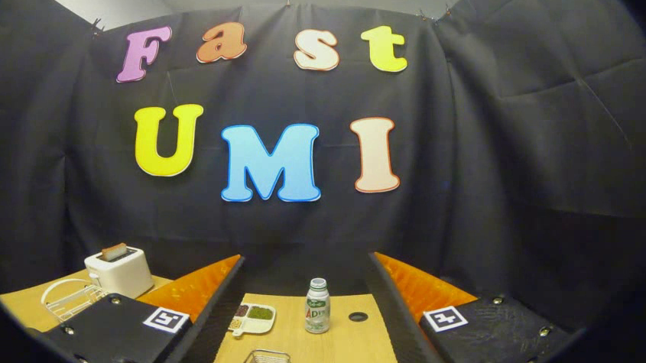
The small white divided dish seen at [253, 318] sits 572 millimeters from the camera.
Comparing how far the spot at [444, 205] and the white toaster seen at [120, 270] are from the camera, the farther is the spot at [444, 205].
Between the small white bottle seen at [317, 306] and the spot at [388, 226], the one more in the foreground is the small white bottle seen at [317, 306].
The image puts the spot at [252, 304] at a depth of 652 millimeters.
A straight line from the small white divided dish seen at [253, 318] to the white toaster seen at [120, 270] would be 403 millimeters long.
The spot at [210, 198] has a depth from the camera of 801 millimeters.
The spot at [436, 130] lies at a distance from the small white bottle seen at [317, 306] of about 775 millimeters.
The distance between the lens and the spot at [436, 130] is 849 millimeters.
